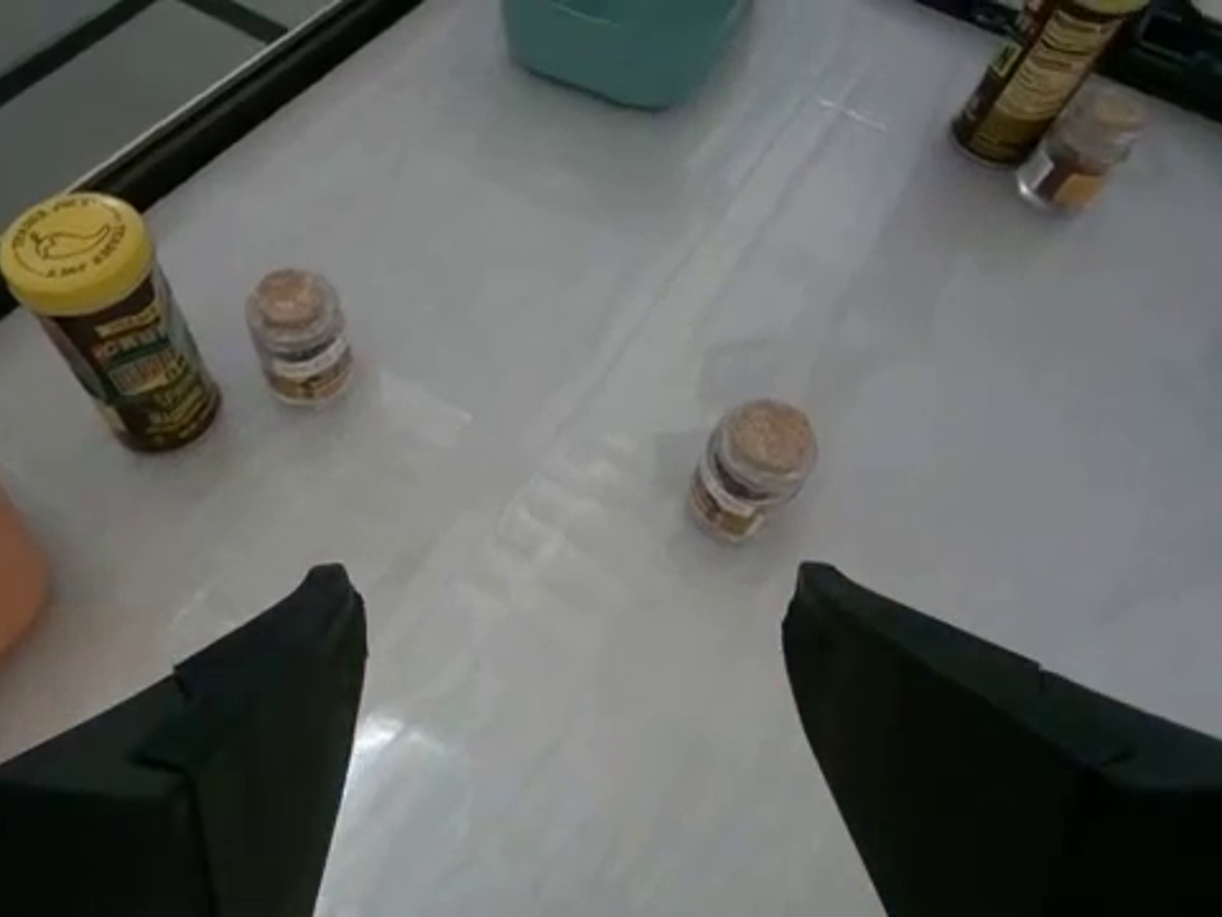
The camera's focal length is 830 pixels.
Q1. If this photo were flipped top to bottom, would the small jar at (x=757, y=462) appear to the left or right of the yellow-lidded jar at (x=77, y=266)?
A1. right

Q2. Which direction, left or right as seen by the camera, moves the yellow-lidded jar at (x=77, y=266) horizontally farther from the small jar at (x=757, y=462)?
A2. left

